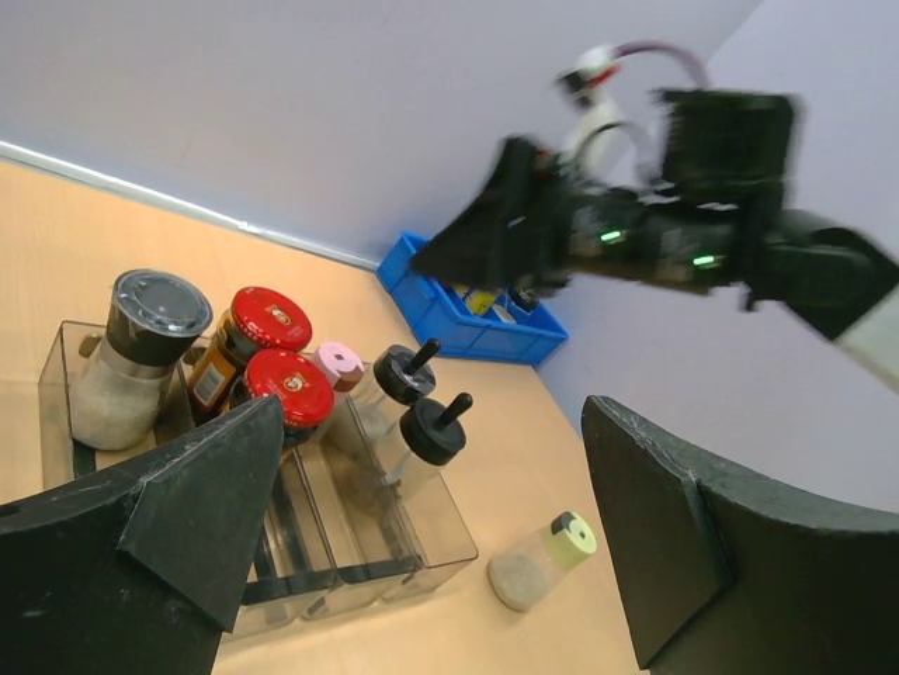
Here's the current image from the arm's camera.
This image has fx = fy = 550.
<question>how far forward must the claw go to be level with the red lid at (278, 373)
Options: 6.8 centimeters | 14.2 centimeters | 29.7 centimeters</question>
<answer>14.2 centimeters</answer>
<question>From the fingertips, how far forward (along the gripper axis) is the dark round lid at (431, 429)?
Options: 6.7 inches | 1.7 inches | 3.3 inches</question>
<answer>6.7 inches</answer>
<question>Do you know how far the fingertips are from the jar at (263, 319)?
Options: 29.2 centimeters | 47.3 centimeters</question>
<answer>29.2 centimeters</answer>
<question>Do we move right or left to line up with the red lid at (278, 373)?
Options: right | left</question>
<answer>left</answer>
